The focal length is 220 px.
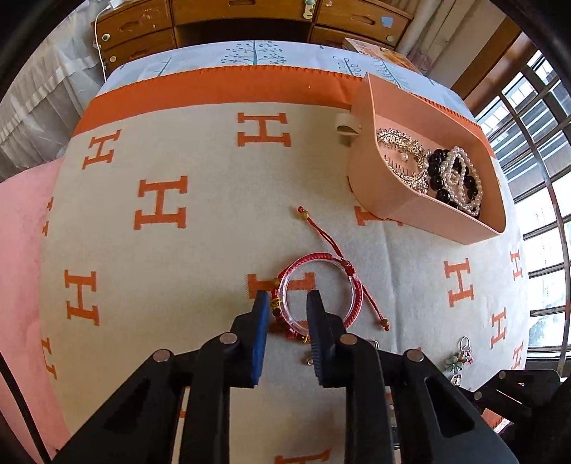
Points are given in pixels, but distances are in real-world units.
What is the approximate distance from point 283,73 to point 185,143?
144 mm

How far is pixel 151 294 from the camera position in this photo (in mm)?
130

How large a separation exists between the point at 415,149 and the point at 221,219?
0.199 meters

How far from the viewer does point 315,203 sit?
16.4 cm

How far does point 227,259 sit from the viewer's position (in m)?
0.145

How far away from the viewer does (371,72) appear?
0.244 metres

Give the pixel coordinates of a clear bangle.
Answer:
(323, 285)

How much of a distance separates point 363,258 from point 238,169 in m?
0.118

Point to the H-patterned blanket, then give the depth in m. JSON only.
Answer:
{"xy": [177, 249], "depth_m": 0.142}

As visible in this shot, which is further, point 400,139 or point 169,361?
point 400,139

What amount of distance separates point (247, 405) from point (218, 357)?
3.63 inches

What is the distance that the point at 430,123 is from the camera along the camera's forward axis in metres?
0.187

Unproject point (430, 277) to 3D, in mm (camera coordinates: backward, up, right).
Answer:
(-159, -38, 127)

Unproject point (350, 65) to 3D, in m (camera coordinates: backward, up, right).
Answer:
(-0.242, 0.244, 0.094)

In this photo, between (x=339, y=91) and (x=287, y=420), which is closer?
(x=287, y=420)

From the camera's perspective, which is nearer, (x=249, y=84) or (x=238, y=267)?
(x=238, y=267)

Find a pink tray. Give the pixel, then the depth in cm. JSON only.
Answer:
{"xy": [450, 221], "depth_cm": 14.4}

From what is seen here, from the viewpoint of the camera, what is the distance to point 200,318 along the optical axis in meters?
0.131

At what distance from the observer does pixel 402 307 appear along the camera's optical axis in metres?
0.149

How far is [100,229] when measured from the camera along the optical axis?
137mm
